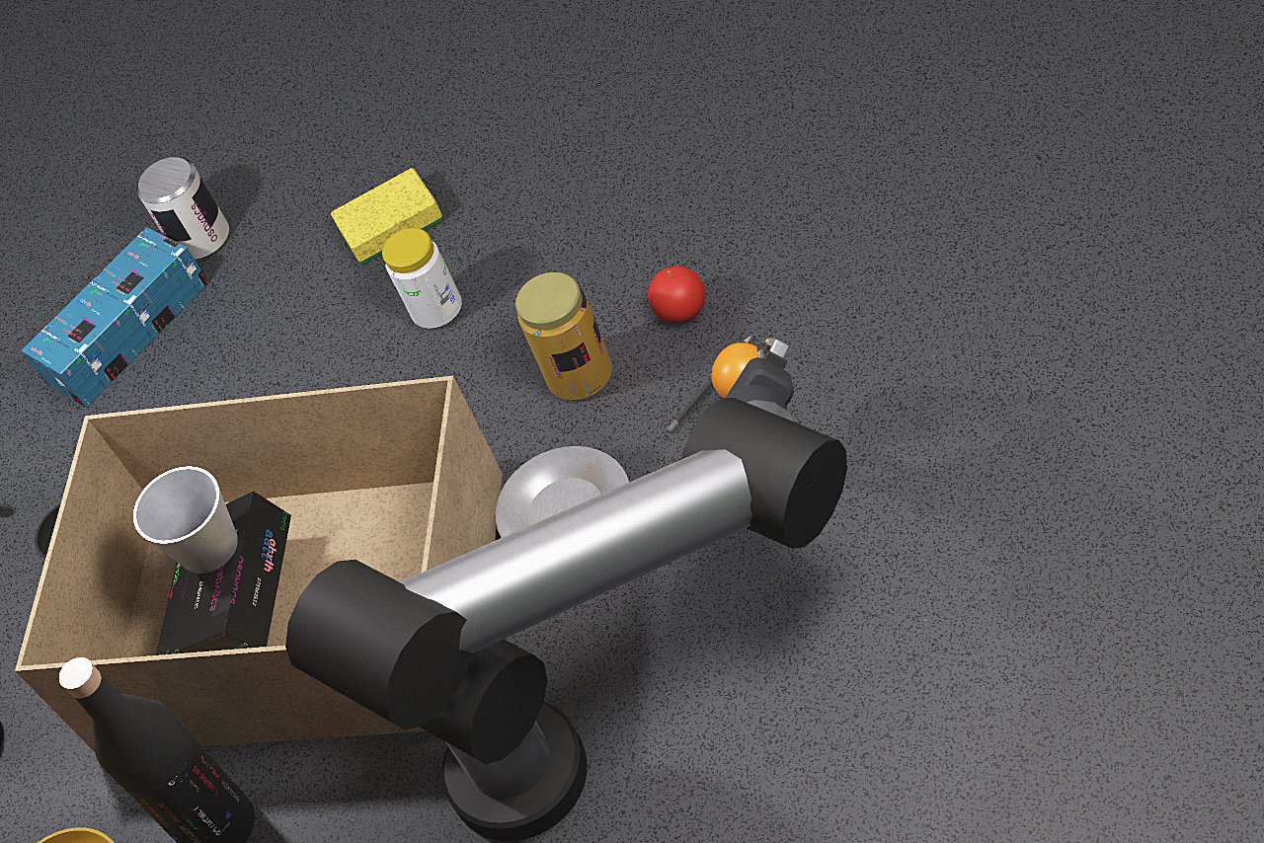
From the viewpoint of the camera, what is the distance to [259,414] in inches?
78.12

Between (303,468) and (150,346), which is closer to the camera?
(303,468)

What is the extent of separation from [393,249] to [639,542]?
25.40 inches

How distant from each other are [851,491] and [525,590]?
47.2 centimetres

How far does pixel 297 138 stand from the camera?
8.053ft

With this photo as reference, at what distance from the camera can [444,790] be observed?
5.926 feet

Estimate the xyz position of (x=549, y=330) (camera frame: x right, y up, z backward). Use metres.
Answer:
(-0.085, 0.094, -1.997)

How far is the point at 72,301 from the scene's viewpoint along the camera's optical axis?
2.276m

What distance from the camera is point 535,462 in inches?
80.04

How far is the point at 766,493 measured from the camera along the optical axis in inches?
65.17

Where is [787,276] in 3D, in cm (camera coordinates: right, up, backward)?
(17.0, 15.8, -212.3)

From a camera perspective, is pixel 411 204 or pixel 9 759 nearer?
pixel 9 759

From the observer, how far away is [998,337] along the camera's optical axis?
200.6 cm

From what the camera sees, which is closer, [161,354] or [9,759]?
[9,759]

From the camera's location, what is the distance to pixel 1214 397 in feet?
6.233

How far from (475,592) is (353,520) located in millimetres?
523

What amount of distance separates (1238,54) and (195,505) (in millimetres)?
1233
